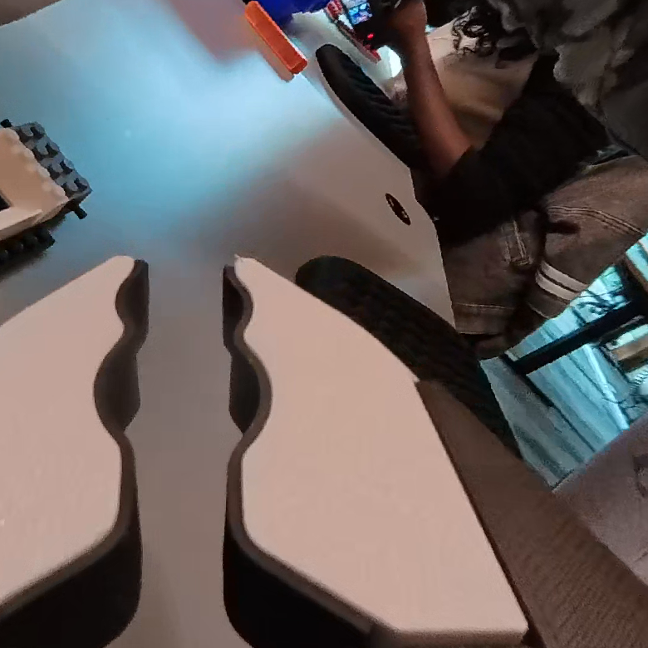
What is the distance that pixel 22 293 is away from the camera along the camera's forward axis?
0.195 metres

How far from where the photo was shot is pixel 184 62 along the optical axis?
0.415 metres

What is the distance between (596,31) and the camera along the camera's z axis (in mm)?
334

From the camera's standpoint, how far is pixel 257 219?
0.372 meters

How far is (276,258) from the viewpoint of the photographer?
0.360 meters
